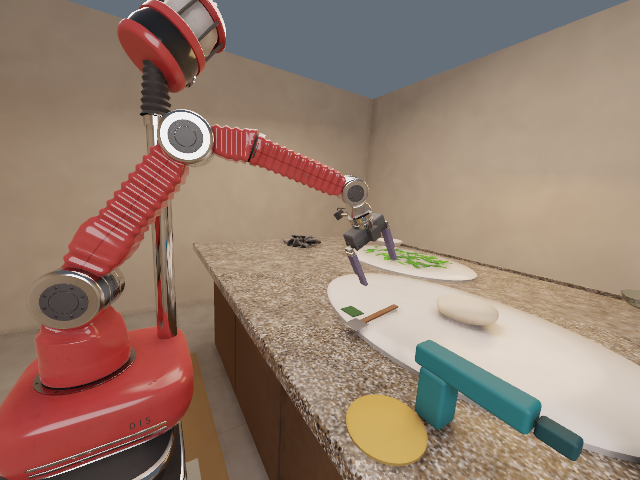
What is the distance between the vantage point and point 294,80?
304.0cm

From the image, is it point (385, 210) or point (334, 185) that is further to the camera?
point (385, 210)

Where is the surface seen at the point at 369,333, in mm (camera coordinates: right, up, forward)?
(144, -272, 768)

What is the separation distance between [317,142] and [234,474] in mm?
3155

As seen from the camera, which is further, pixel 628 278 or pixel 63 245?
pixel 63 245

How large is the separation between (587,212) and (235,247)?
8.381ft

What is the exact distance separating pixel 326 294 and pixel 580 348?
0.797 metres

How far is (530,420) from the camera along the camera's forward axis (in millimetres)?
361

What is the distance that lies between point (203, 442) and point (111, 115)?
2.570m

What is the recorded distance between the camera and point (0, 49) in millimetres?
1878

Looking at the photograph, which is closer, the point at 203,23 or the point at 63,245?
the point at 203,23

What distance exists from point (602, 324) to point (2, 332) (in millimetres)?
3804

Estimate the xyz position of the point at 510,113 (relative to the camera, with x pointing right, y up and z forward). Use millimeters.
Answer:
(1651, 1096, 2289)

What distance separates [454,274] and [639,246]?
4.524 ft

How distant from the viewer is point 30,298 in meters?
0.497

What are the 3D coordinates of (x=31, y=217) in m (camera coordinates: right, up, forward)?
(-2.300, 0.179, 2.106)

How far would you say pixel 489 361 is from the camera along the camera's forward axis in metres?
0.659

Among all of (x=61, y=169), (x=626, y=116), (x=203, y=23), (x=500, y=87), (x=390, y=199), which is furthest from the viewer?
(x=390, y=199)

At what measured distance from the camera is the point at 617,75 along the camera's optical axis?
1761 mm

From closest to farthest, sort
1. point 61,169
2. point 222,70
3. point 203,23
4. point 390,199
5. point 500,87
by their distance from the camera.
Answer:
point 203,23
point 61,169
point 500,87
point 222,70
point 390,199

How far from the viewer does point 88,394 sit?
1.721 feet

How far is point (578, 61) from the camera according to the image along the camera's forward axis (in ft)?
6.286

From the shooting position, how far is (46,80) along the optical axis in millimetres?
2020
